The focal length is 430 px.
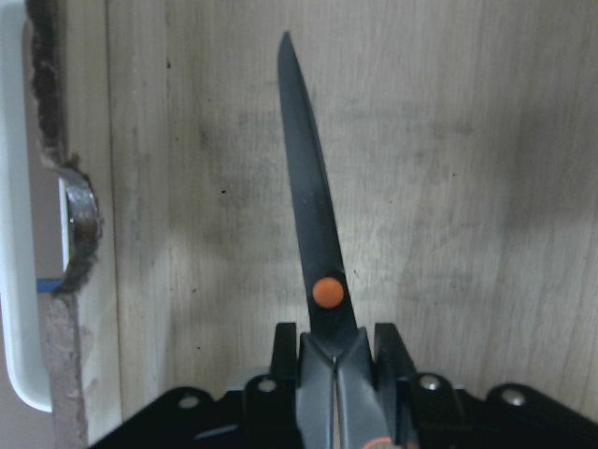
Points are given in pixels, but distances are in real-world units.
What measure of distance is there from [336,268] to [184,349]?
101mm

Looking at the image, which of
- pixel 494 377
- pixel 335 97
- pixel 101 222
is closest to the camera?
pixel 101 222

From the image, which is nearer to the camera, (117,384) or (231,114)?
(117,384)

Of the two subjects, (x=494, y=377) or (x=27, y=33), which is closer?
(x=27, y=33)

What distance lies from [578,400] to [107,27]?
0.873ft

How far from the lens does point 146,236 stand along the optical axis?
0.168 metres

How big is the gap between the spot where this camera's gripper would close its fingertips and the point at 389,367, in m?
0.038

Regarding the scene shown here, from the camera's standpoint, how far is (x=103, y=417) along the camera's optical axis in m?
0.151

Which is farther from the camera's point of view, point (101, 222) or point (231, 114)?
point (231, 114)

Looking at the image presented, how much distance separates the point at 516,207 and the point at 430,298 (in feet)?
0.188

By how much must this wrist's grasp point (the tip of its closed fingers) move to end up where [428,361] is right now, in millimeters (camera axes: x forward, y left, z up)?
(48, -48, -8)

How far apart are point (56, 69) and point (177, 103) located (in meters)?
0.063

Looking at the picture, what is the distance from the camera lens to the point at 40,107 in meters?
0.125

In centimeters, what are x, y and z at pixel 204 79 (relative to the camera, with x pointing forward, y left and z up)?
(18.5, 4.2, 6.2)

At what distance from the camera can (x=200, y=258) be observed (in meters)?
0.196

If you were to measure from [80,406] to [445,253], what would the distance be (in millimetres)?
157

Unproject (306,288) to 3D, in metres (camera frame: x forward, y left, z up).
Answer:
(0.140, -0.001, -0.021)

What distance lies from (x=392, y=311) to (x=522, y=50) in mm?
129

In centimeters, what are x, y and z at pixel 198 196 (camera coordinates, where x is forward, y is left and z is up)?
(19.2, 4.6, 1.2)

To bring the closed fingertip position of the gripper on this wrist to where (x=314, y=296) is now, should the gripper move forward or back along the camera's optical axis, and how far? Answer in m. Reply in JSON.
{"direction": "back", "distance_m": 0.022}

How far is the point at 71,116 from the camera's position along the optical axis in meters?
0.130

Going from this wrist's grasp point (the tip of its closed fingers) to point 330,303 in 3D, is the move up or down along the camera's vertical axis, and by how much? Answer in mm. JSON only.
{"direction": "up", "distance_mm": 33}

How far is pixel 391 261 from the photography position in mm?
199

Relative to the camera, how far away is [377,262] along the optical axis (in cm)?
19.9

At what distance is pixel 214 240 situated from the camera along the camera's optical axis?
195 millimetres

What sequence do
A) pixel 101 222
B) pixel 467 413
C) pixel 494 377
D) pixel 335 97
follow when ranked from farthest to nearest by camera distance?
pixel 494 377, pixel 335 97, pixel 101 222, pixel 467 413

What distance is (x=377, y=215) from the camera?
0.640 feet
